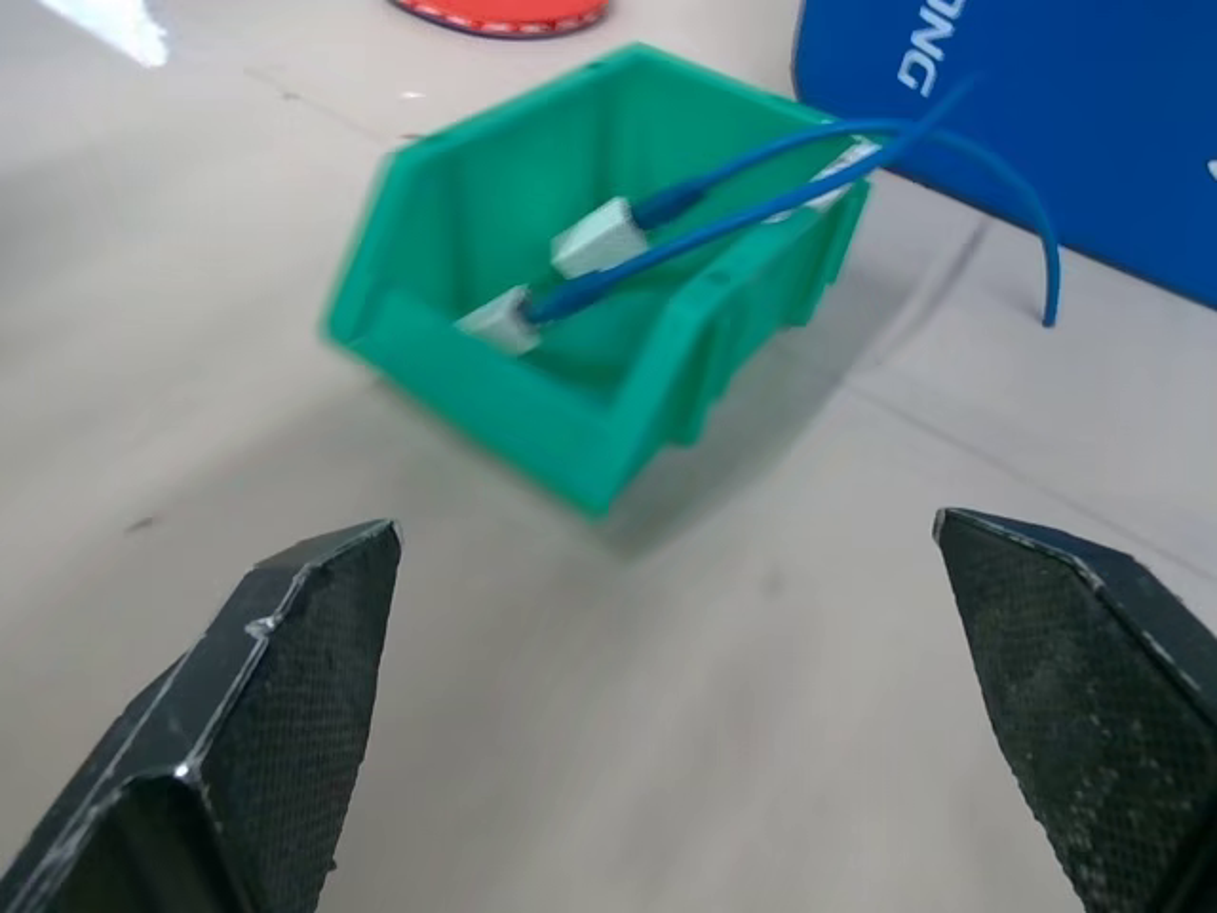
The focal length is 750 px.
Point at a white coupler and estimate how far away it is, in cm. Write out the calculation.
Location: (603, 236)
Opposite edges: (553, 265), (633, 222)
Size in the image = sqrt((633 - 553)**2 + (265 - 222)**2) = 91 px
Real size ~ 3.5 cm
Distance = focal length * real size / size in the image = 750 * 3.5 / 91 = 28.8 cm
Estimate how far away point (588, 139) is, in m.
0.288
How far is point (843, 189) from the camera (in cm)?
25.1
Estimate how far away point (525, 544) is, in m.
0.232
